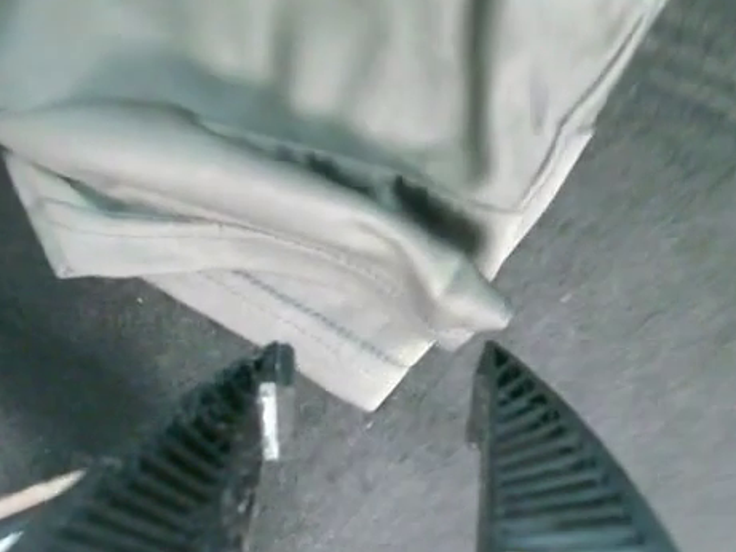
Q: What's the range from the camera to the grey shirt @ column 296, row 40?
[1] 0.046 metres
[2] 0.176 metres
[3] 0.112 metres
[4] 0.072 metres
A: 2
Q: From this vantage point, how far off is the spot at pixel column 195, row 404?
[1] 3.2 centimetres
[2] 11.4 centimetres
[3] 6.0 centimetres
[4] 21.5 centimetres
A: 2
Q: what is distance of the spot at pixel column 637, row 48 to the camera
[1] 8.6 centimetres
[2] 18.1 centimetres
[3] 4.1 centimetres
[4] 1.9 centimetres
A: 2
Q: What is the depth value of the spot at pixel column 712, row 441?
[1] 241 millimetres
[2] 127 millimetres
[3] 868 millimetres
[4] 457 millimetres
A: 1
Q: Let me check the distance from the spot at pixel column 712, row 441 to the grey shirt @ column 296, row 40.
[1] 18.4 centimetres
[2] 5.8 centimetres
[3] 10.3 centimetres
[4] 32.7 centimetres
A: 1
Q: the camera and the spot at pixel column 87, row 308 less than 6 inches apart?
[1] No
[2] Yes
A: 1
